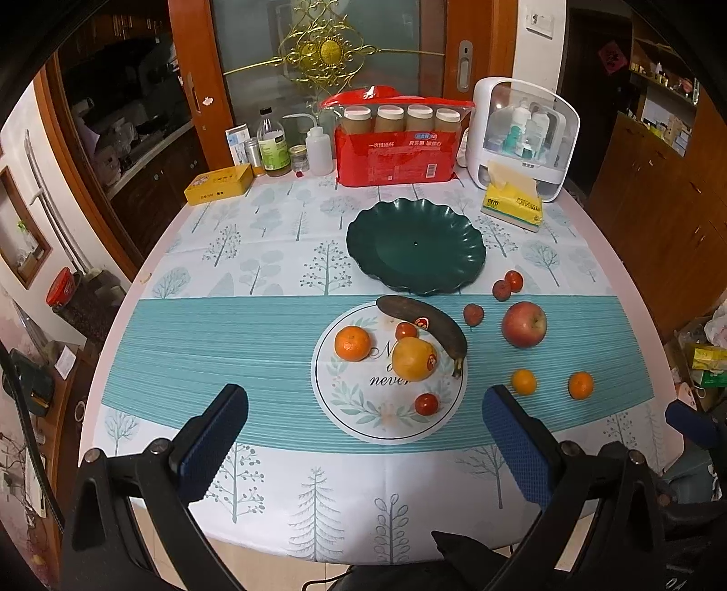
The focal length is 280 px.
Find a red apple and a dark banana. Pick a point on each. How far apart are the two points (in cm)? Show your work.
Red apple: pixel (523, 323), depth ≈ 32.1 cm
Dark banana: pixel (417, 313), depth ≈ 36.6 cm
Gap in the image plane ≈ 13.7 cm
Depth gap = 36.6 - 32.1 = 4.5 cm
Distance = √(gap in the image plane² + depth gap²) = √(13.7² + 4.5²) = 14.4 cm
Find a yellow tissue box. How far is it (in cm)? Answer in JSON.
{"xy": [223, 183], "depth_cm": 60.1}
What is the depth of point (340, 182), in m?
0.623
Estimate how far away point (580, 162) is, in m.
1.848
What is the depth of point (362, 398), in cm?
32.9
